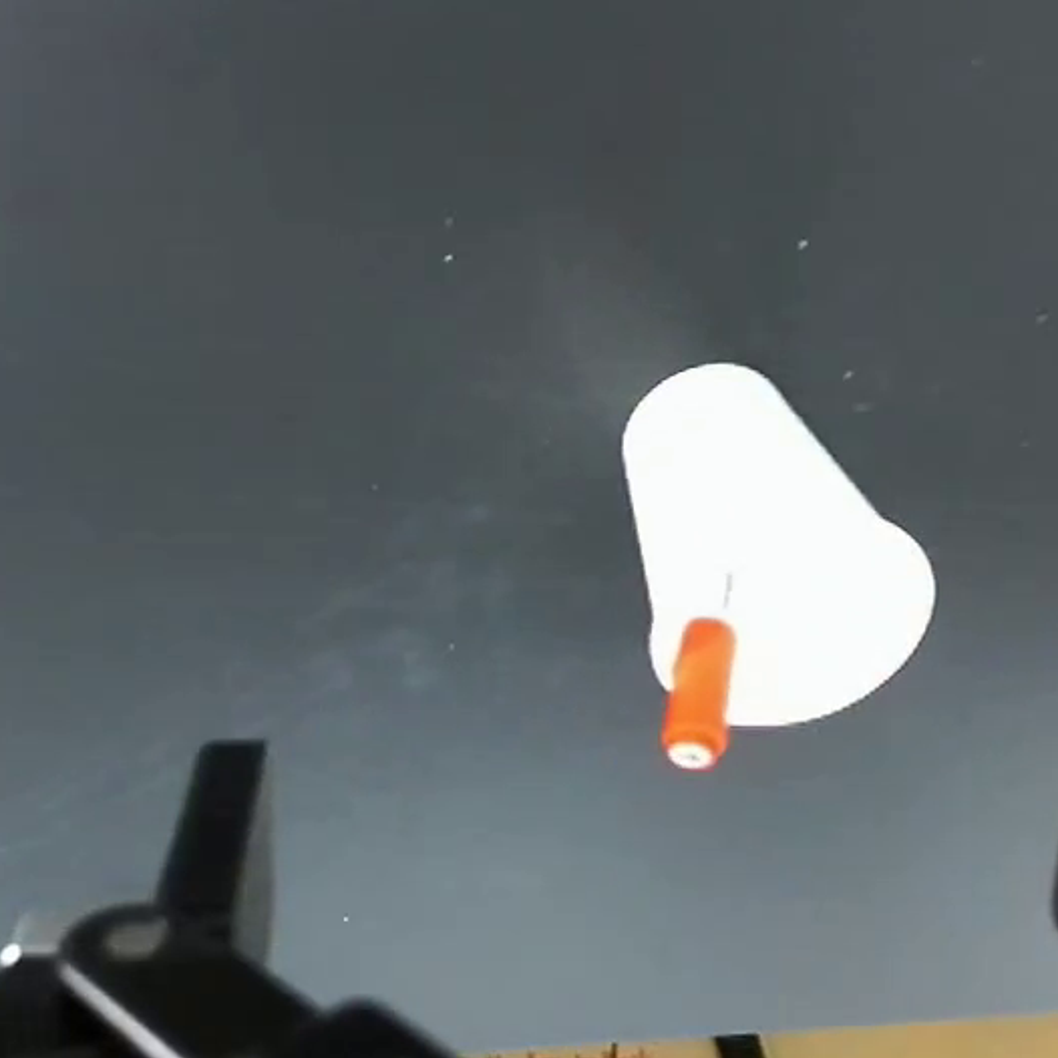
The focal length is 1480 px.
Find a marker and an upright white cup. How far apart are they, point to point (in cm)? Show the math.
Marker: pixel (700, 690), depth ≈ 46.5 cm
Upright white cup: pixel (775, 534), depth ≈ 46.7 cm
Offset in the image plane ≈ 5.5 cm
Depth offset = 46.7 - 46.5 = 0.2 cm
Distance = √(offset in the image plane² + depth offset²) = √(5.5² + 0.2²) = 5.5 cm
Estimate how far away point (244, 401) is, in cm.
52.0
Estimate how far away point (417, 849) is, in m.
0.69
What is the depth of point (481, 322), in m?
0.51
